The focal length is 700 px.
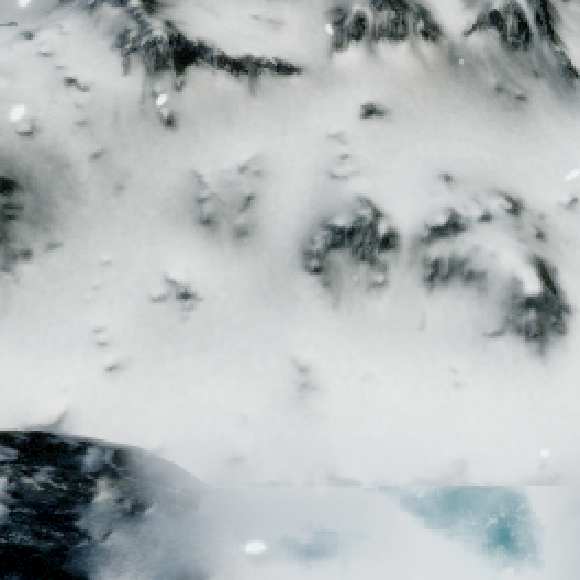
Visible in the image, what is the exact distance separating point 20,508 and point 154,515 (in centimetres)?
47

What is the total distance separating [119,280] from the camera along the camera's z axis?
3.54 m

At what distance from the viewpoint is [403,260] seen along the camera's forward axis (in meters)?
3.39

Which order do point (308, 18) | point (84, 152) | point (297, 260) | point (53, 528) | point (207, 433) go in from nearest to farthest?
point (53, 528) < point (207, 433) < point (297, 260) < point (84, 152) < point (308, 18)

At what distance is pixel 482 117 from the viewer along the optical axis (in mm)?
3923

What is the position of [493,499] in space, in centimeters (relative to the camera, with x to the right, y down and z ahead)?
(93, 93, 320)

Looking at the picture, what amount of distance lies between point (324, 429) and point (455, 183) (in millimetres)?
1406

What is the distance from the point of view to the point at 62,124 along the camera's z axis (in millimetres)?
3747

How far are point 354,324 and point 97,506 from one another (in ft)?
4.19

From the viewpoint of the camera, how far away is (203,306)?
347 centimetres

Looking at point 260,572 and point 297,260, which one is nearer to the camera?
point 260,572

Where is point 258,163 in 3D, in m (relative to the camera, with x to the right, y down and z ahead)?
(-0.15, -0.67, 3.67)

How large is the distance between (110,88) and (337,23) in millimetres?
1289

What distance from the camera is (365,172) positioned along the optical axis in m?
3.60

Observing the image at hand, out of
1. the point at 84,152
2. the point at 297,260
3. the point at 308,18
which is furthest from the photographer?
the point at 308,18

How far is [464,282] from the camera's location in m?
3.34

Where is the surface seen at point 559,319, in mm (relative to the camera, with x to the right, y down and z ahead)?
(1307, 142, 3271)

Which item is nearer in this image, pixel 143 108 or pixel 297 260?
pixel 297 260

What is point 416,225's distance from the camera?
340 centimetres

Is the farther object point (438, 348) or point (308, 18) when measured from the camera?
point (308, 18)

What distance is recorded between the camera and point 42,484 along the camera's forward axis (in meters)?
2.94

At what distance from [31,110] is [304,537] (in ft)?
8.02

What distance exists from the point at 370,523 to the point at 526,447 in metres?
0.76
